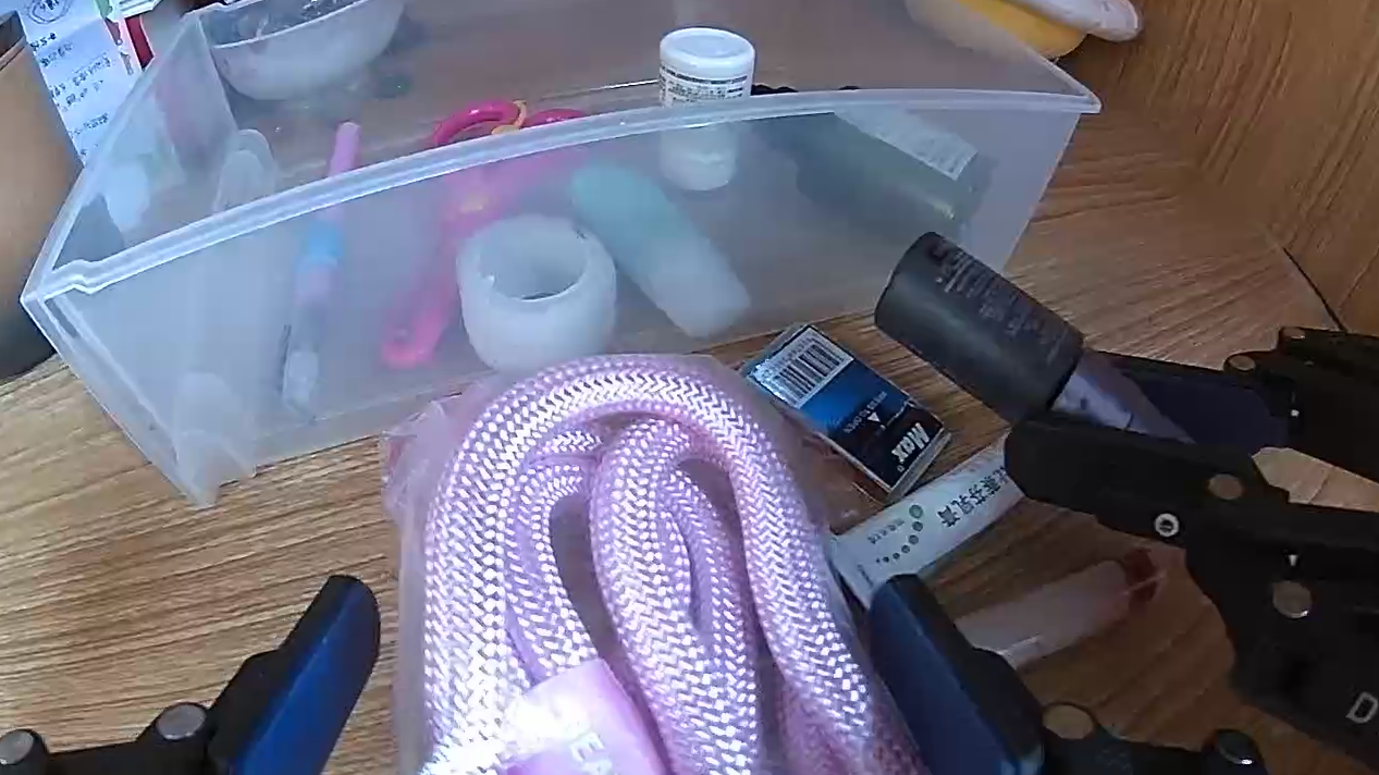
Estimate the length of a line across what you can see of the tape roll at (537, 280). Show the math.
Real size ≈ 3.3 cm
Opposite edges: (460, 302), (615, 281)
Size in pixels = sqrt((615 - 460)^2 + (302 - 281)^2) = 156 px
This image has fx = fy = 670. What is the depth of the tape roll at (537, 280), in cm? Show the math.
Depth = focal length * real size / size in pixels = 670 * 3.3 / 156 = 14.2 cm
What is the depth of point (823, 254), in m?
0.158
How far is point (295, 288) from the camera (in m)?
0.112
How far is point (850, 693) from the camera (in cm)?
8.6
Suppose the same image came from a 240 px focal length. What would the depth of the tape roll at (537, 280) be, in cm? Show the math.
Depth = focal length * real size / size in pixels = 240 * 3.3 / 156 = 5.1 cm
